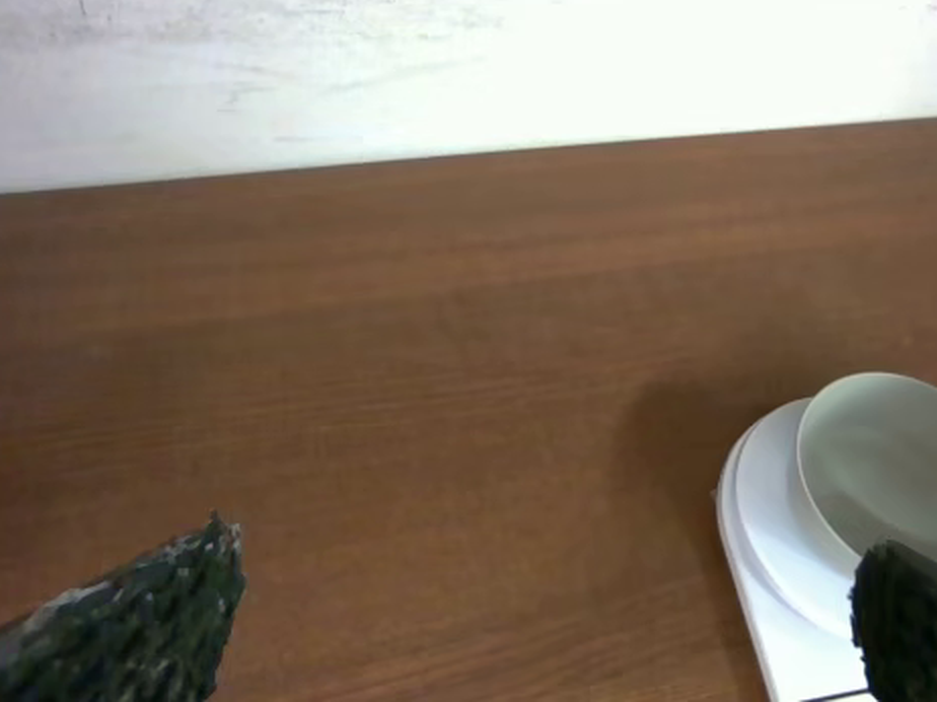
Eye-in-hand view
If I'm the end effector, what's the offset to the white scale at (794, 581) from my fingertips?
Travel 12.5 cm to the right, 19.7 cm down and 18.5 cm forward.
